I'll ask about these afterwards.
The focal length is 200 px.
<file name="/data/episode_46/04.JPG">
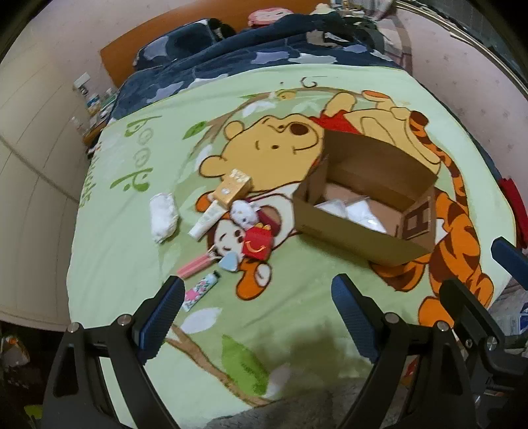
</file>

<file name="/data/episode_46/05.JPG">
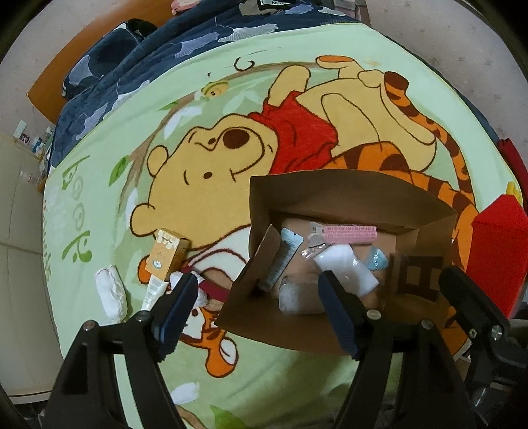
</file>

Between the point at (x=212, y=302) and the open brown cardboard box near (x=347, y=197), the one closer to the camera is the open brown cardboard box near (x=347, y=197).
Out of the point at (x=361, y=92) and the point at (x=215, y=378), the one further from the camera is the point at (x=361, y=92).
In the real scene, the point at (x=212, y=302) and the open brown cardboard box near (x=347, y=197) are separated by twenty-seven centimetres, point to point.
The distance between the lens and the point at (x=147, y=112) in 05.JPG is forty-seven centimetres.
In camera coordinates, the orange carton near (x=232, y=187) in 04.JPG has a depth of forty-four centimetres.
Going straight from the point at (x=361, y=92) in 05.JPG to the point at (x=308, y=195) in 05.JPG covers thirty-nine centimetres.
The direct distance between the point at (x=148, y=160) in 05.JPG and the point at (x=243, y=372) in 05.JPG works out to forty-nine centimetres.
